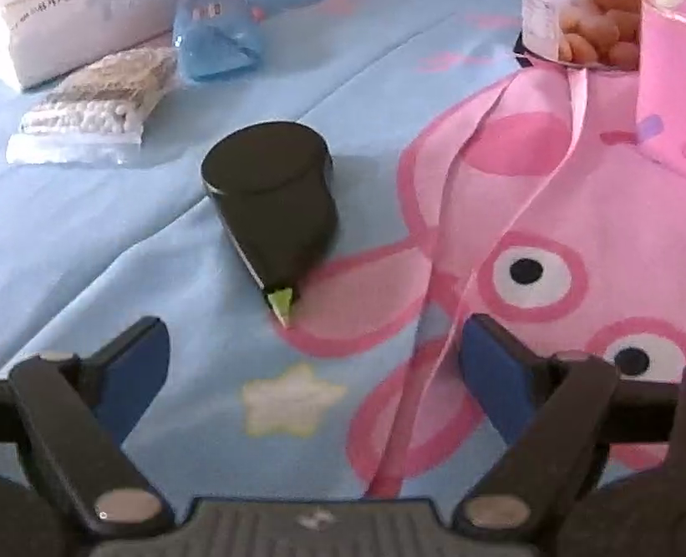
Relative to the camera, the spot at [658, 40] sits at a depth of 18 cm.
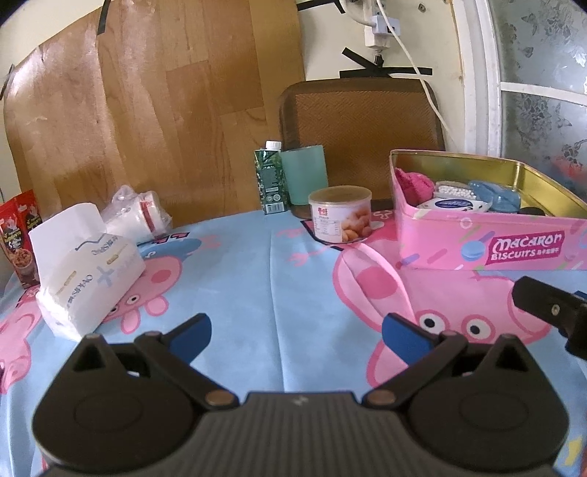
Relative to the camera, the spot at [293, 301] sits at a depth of 25 cm.
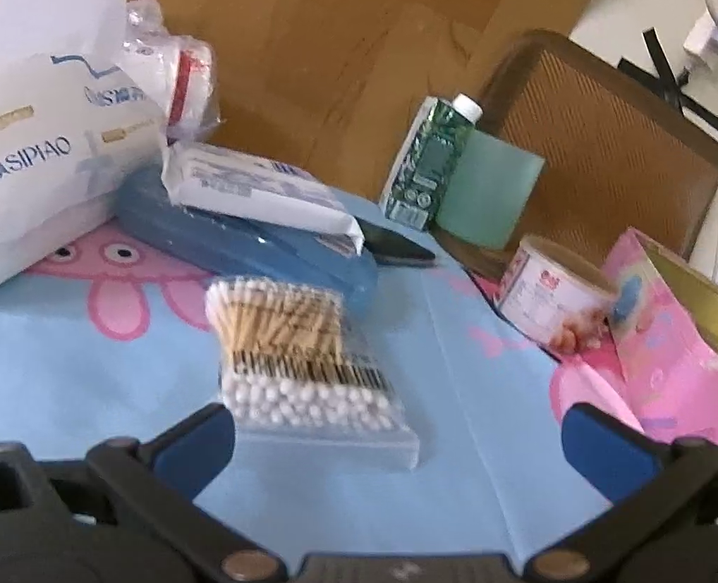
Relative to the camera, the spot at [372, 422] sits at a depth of 19 cm.
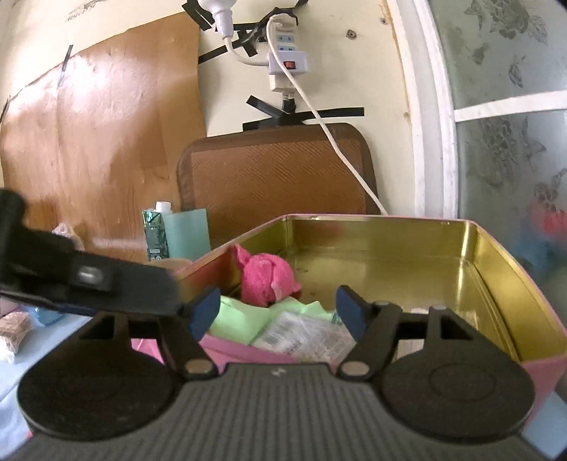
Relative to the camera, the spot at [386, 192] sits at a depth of 48 cm.
